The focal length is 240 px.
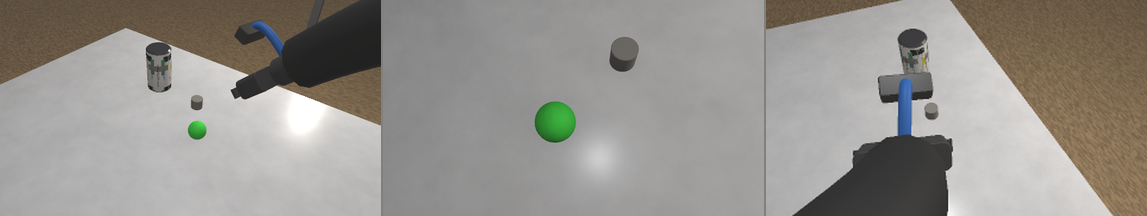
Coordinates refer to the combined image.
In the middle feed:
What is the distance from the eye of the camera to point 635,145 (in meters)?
0.262

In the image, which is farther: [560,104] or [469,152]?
[469,152]

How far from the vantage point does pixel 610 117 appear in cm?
27.4

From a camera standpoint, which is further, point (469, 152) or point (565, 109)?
point (469, 152)

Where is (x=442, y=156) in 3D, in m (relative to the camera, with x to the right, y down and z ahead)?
(-0.146, 0.054, 0.272)

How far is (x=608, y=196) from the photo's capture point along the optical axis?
0.247m

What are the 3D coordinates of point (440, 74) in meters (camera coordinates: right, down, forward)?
(-0.168, -0.043, 0.308)

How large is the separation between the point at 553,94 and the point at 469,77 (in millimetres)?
109

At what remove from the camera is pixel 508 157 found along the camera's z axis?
26.7 centimetres

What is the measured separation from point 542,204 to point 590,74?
155 millimetres

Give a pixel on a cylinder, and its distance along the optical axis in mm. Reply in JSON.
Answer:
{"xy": [623, 54], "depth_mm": 268}

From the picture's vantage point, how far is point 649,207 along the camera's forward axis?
0.241 m

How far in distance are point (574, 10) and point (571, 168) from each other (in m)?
0.206

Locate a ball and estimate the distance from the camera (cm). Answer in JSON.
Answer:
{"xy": [555, 122], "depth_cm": 23.3}

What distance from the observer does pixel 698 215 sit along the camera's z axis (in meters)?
0.236

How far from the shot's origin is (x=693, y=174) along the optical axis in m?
0.248

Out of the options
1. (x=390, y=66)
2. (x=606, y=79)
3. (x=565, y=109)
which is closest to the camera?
(x=565, y=109)

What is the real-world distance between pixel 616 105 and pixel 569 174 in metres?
0.092

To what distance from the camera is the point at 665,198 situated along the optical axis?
24.2 cm
